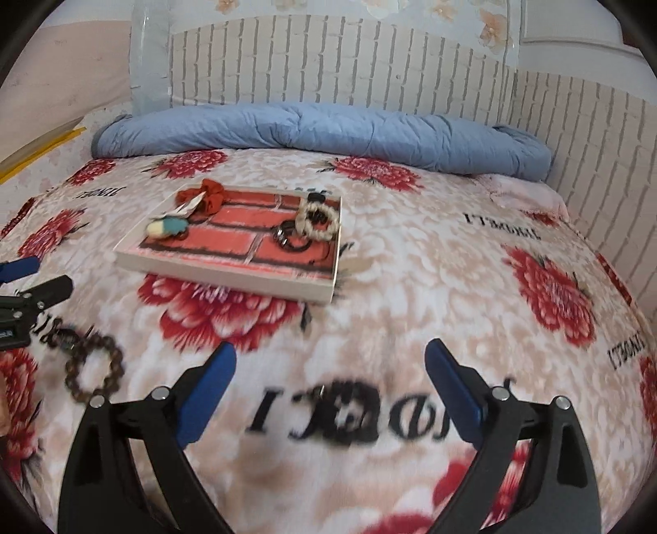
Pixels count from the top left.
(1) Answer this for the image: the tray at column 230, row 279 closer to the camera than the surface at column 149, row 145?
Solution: yes
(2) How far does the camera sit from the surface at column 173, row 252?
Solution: About 33.1 cm from the camera.
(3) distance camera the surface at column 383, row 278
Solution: Estimated at 33.7 cm.
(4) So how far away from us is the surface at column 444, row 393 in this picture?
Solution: It's about 8.5 cm away.
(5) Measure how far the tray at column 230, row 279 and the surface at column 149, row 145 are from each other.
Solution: roughly 87.5 cm
